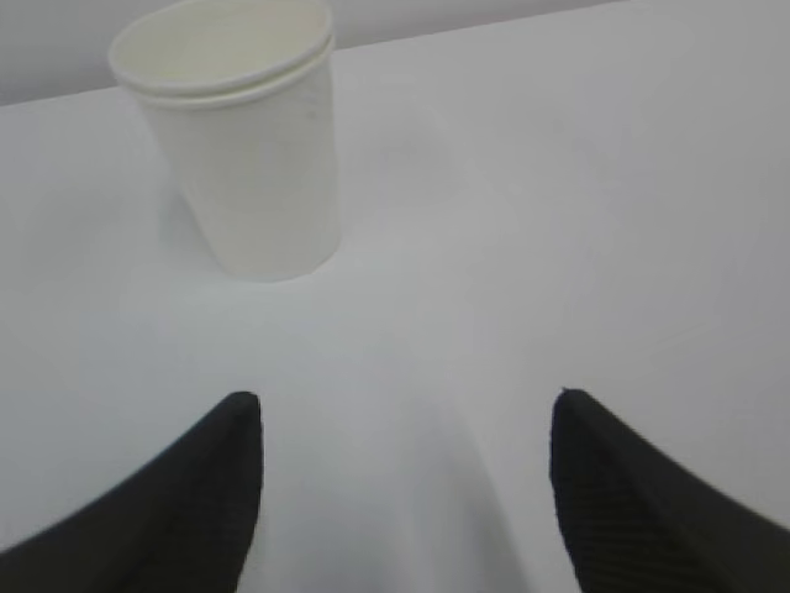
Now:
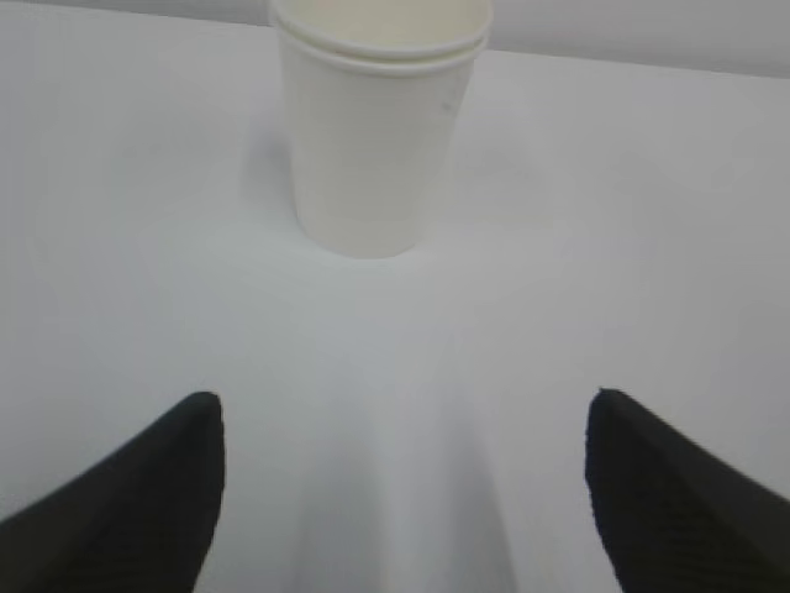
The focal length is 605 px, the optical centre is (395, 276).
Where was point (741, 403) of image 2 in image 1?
[671, 313]
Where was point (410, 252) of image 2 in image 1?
[334, 259]
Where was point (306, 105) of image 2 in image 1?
[180, 152]
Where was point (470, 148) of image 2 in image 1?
[377, 143]
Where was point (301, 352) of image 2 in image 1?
[244, 385]
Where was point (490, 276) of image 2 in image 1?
[415, 260]
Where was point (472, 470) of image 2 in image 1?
[424, 449]
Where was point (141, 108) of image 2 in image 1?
[50, 194]
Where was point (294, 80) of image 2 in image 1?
[160, 132]
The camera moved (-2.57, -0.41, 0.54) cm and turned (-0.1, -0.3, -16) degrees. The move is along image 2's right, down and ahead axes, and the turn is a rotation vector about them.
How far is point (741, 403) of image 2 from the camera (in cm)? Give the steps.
Match in image 1: (671, 313)
Lens distortion: small
Corrected for the turn = (671, 313) rotated by (0.1, 0.3, 16) degrees = (654, 387)
Parallax in x = 654 - 741 = -87 px
Pixels from centre = 654 - 395 = 259 px
Depth = (focal length * move right - pixels from centre * move ahead) / parallax = (605 * (-2.57) - 259 * 0.54) / (-87) = (-1554.85 - 139.86) / (-87) = -1694.71 / (-87) = 19.5 cm
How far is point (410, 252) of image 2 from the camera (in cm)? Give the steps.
Match in image 1: (334, 259)
Lens distortion: small
Corrected for the turn = (334, 259) rotated by (0.1, 0.3, 16) degrees = (344, 242)
Parallax in x = 344 - 410 = -66 px
Pixels from centre = 344 - 395 = -51 px
Depth = (focal length * move right - pixels from centre * move ahead) / parallax = (605 * (-2.57) - (-51) * 0.54) / (-66) = (-1554.85 - (-27.54)) / (-66) = -1527.31 / (-66) = 23.1 cm
